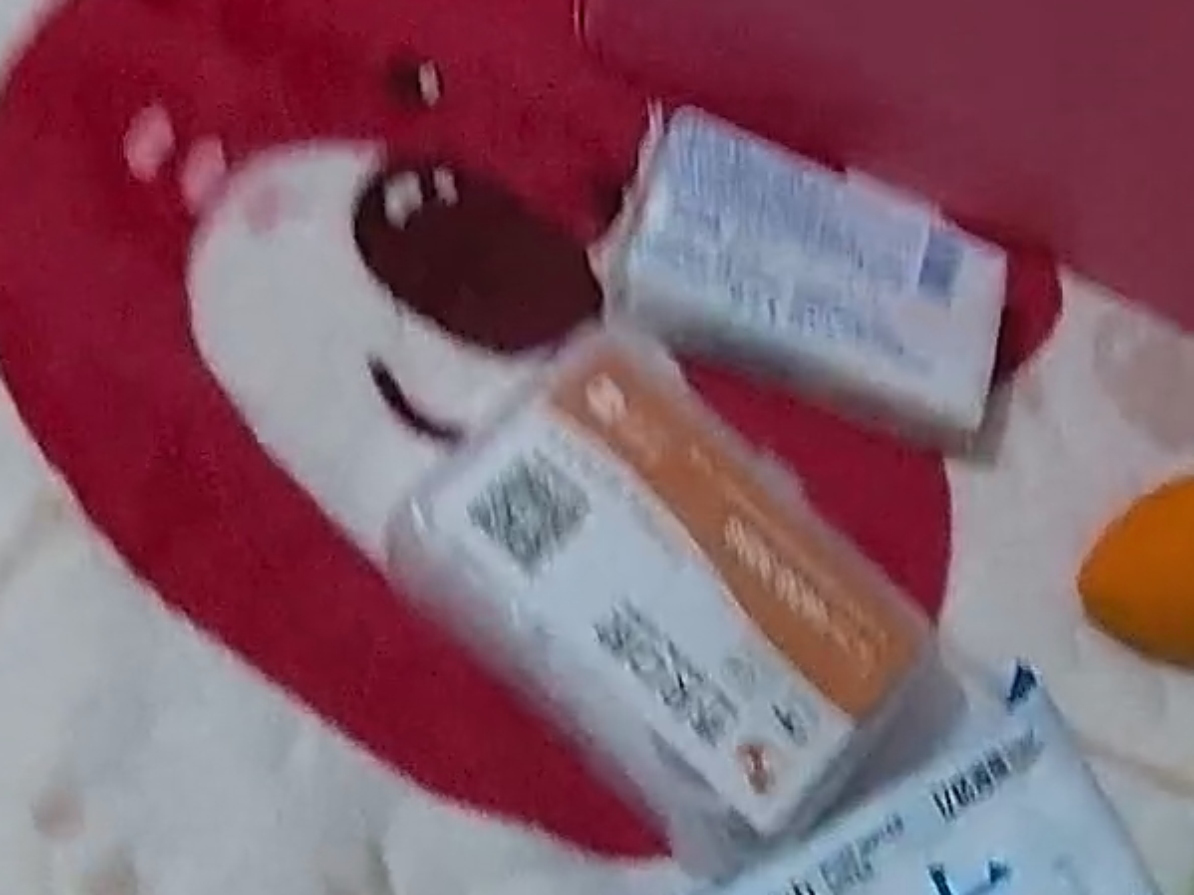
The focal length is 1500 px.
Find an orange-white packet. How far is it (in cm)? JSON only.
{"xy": [670, 612], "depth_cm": 24.9}
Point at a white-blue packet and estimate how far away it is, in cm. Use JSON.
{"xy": [808, 278], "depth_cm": 28.3}
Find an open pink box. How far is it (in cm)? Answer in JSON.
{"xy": [1109, 36], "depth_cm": 25.0}
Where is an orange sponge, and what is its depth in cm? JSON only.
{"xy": [1193, 565], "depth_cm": 28.6}
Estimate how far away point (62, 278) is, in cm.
25.9
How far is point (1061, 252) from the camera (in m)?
0.319
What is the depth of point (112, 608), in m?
0.244
